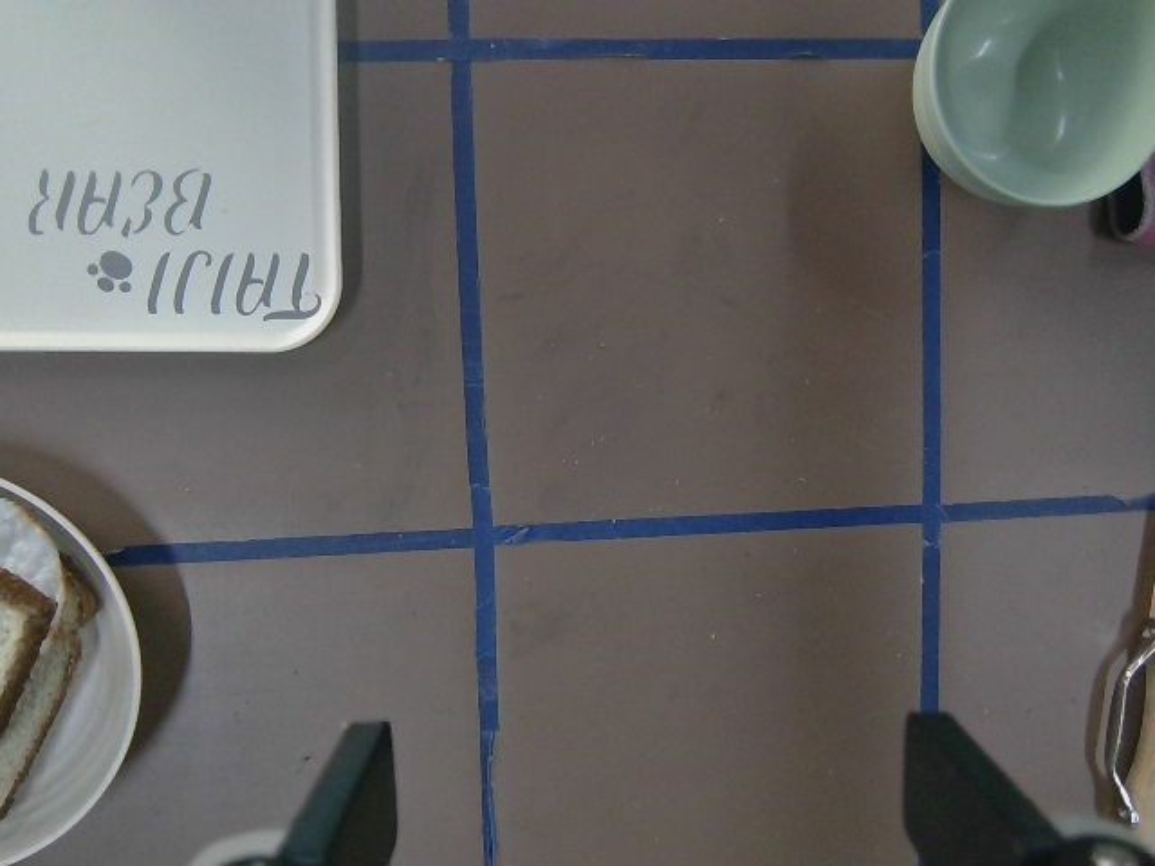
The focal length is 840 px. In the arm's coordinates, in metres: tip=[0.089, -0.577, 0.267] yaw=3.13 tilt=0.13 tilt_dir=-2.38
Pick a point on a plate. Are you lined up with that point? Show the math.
Plate: pixel (85, 747)
Going straight down, the gripper lands at: (558, 536)
Gap right in the image: about -0.237 m
Gap up in the image: about -0.097 m
Image right, in the arm's axes = (cos(yaw), sin(yaw)) = (cos(3.13), sin(3.13)) = (-1.000, 0.012)
Image up, in the arm's axes = (-sin(yaw), cos(yaw)) = (-0.012, -1.000)
Move = gap right * image right + gap up * image up = -0.237 * (-1.000, 0.012) + (-0.097) * (-0.012, -1.000) = (0.238, 0.094) m
New position = tip + move = (0.089, -0.577) + (0.238, 0.094) = (0.327, -0.483) m
Length of the move = sqrt(0.238^2 + 0.094^2) = 0.256 m
Lined up (within 0.02 m)? 0.256 >= 0.02, so no
